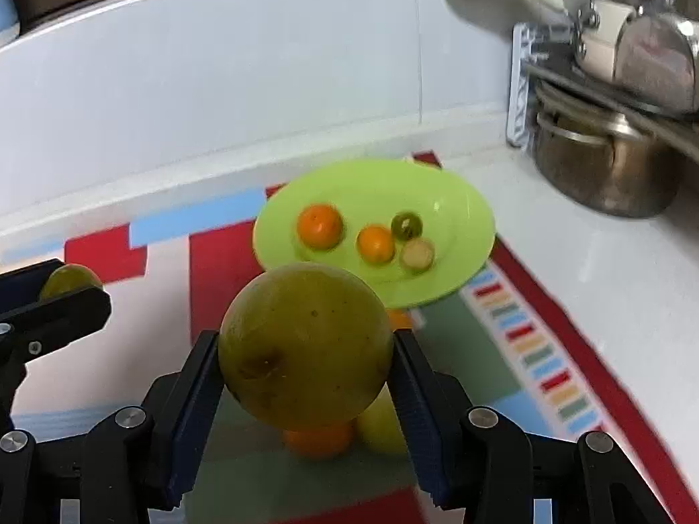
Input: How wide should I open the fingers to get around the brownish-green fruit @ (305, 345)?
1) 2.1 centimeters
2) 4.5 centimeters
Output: 2) 4.5 centimeters
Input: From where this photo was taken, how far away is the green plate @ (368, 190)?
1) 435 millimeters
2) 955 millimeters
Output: 1) 435 millimeters
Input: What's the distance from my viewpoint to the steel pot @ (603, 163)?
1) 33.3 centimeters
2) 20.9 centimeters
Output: 1) 33.3 centimeters
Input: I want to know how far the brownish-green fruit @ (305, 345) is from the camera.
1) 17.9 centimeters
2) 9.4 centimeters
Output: 2) 9.4 centimeters
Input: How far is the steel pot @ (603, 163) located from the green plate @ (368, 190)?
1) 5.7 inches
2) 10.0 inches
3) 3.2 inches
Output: 2) 10.0 inches
